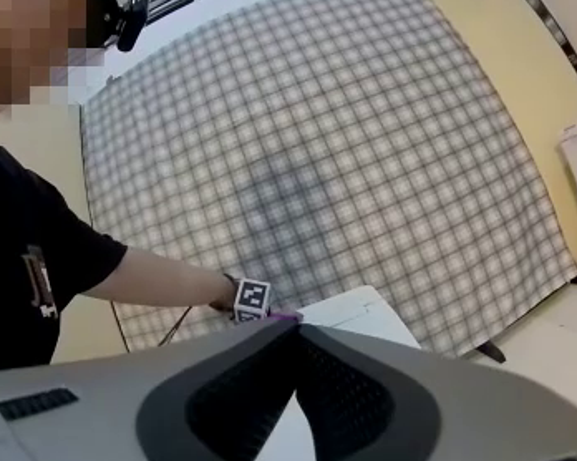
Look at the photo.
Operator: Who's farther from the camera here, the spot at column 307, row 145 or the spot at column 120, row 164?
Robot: spot at column 120, row 164
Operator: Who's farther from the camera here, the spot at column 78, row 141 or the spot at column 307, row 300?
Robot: spot at column 78, row 141
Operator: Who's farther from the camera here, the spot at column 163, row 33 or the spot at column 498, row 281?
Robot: spot at column 163, row 33
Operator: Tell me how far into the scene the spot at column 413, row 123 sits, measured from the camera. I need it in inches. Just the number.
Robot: 32.8
